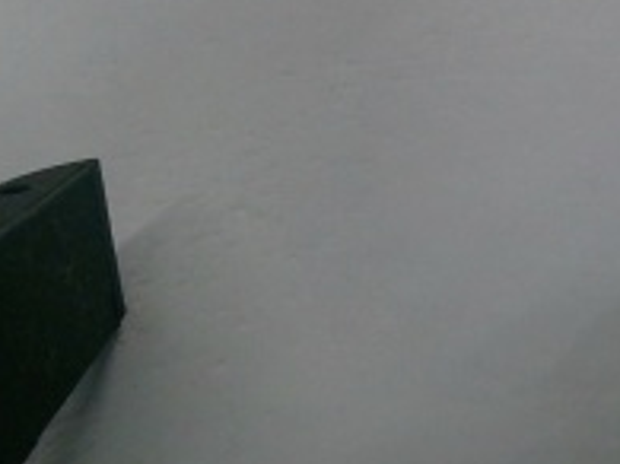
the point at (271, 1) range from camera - 118 mm
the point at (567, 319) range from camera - 93 mm
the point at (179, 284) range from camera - 101 mm
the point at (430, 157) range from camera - 104 mm
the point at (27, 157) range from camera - 111 mm
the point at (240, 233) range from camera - 103 mm
